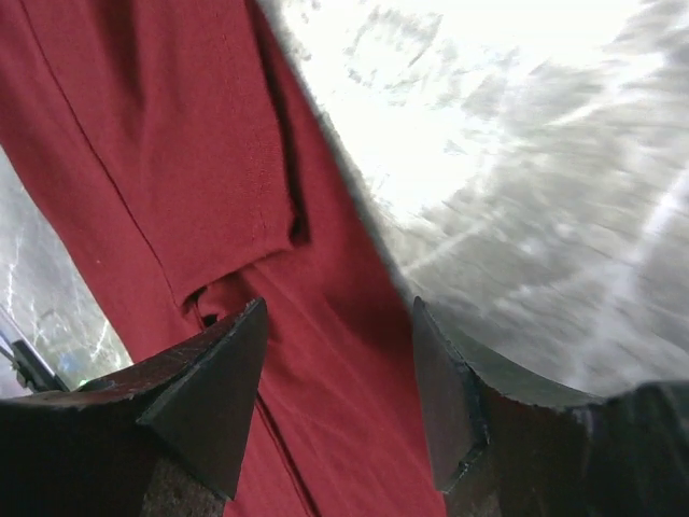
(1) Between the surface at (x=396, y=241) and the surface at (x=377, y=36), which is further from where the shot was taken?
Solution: The surface at (x=396, y=241).
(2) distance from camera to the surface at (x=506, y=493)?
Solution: Around 6.5 cm.
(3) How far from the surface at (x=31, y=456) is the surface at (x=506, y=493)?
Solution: Around 6.4 cm.
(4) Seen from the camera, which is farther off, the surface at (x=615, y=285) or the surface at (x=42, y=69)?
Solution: The surface at (x=42, y=69).
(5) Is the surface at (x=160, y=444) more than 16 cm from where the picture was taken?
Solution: Nope.
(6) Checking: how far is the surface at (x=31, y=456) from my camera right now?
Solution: Around 4.7 cm.
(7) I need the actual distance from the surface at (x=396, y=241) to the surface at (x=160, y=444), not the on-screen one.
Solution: Around 10.0 cm.
